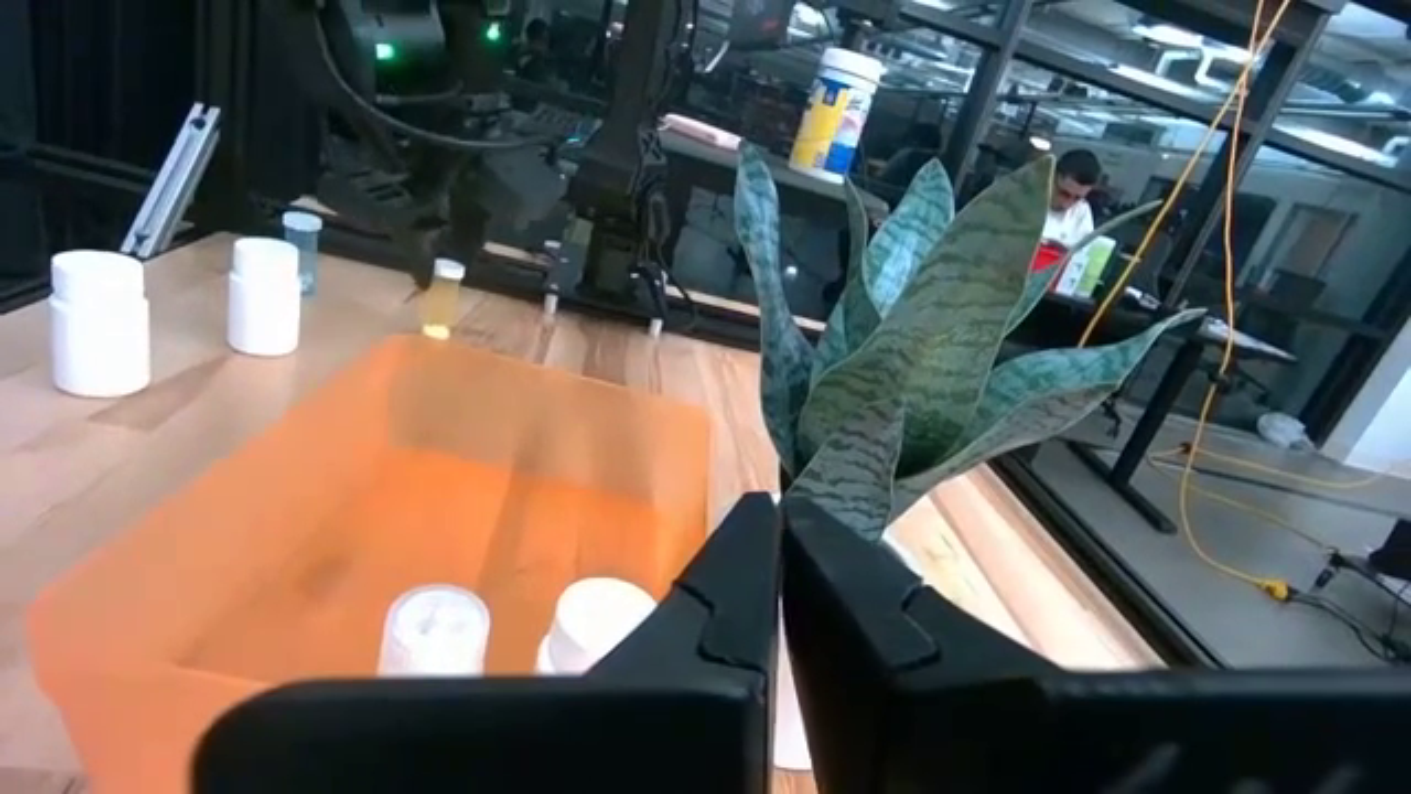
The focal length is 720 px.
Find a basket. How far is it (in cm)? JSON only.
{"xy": [263, 530], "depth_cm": 29.8}
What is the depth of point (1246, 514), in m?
2.903
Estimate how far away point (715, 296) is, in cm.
86.2
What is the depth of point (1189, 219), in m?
2.984
